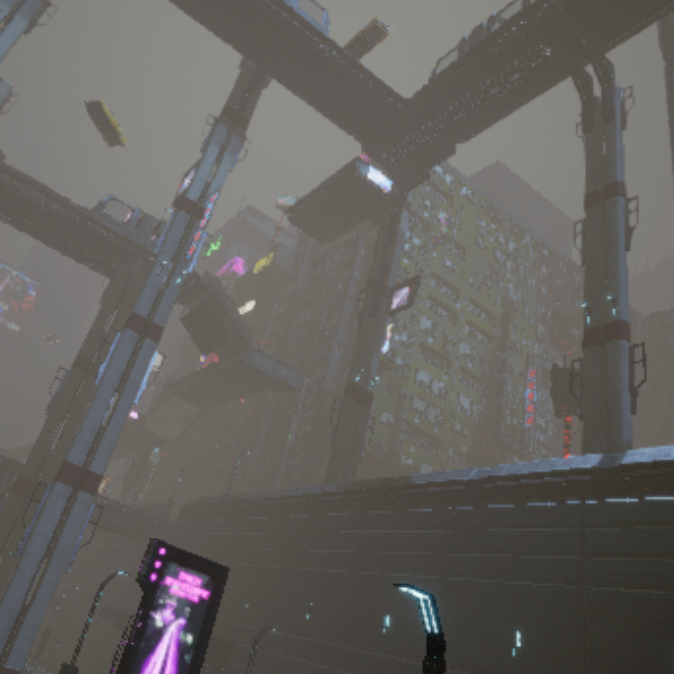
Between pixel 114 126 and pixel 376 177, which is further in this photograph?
pixel 376 177

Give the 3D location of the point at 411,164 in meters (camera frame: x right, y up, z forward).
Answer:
(5.77, 14.14, 50.39)

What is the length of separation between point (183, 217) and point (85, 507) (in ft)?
60.2

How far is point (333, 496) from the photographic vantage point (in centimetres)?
3637

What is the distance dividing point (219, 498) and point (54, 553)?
1813cm

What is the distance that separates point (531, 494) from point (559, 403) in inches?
611

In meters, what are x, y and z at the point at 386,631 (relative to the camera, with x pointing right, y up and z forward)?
(1.88, -12.39, 28.47)

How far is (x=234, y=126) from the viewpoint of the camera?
4420 cm

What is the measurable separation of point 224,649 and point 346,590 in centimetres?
938

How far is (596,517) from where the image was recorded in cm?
2319

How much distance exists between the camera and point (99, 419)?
1301 inches

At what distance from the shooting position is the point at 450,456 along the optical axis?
65551mm

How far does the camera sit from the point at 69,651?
180ft

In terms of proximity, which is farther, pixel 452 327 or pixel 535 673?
pixel 452 327

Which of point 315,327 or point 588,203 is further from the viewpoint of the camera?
point 315,327

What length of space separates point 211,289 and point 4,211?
17.6m

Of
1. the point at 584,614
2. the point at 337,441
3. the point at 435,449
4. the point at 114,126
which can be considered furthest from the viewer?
the point at 435,449

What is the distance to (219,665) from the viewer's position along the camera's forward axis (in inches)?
1391

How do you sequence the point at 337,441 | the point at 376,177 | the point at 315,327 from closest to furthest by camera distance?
the point at 337,441, the point at 376,177, the point at 315,327

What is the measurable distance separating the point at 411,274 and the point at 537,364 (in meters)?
22.2

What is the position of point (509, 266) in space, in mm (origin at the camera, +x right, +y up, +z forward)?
(21164, 9318, 80909)

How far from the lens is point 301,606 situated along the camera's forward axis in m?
33.6

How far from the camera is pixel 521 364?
74.1 metres
